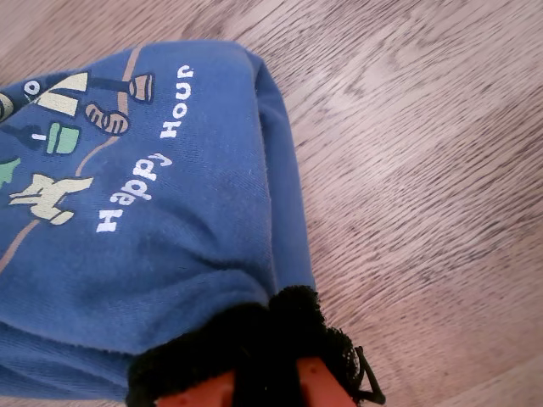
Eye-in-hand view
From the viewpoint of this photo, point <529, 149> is 17.2 cm away.
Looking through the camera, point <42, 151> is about 17.2 cm away.
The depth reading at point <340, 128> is 17.7 cm.
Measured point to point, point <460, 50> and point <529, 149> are 7.5 cm apart.
